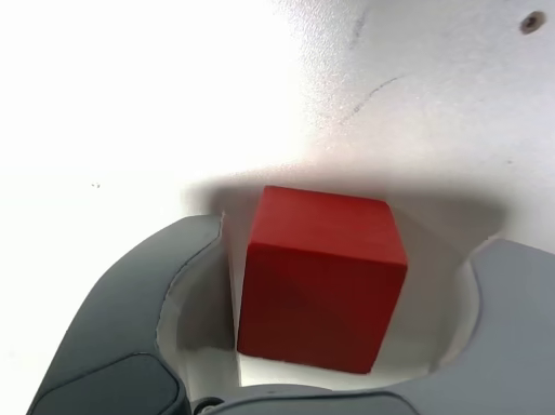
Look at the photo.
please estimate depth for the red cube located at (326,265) approximately 10.5 cm
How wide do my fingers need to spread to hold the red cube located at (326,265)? approximately 3.9 cm
